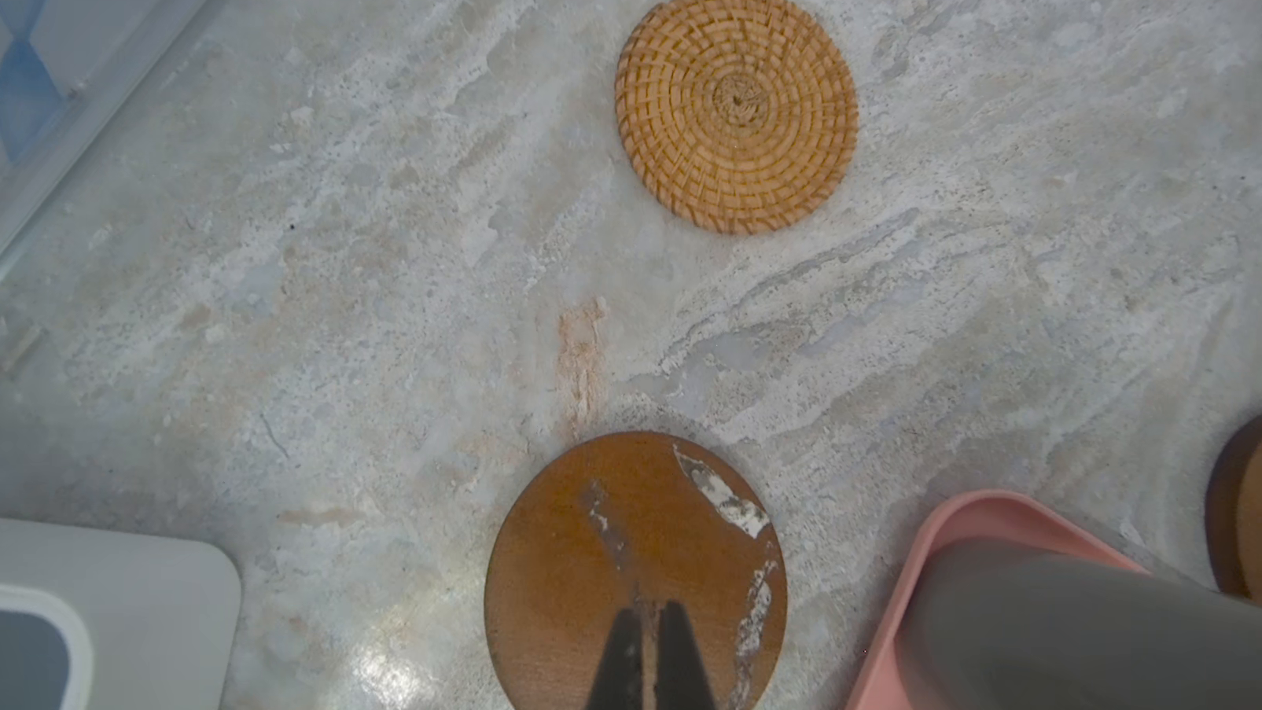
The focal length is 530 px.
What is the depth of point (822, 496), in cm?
21.3
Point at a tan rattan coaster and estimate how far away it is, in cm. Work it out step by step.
Location: (734, 77)
Opposite edges: (620, 126), (854, 91)
Span in pixels = √((854 − 620)² + (126 − 91)²) = 237 px
Physical span ≈ 10.6 cm
Depth = focal length × physical span / span in pixels = 530 × 10.6 / 237 = 23.7 cm
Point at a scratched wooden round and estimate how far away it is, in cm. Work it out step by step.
Location: (639, 526)
Opposite edges: (489, 569), (784, 625)
Span in pixels = √((784 − 489)² + (625 − 569)²) = 300 px
Physical span ≈ 10.9 cm
Depth = focal length × physical span / span in pixels = 530 × 10.9 / 300 = 19.3 cm
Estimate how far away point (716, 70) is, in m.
0.23
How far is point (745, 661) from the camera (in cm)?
19.0
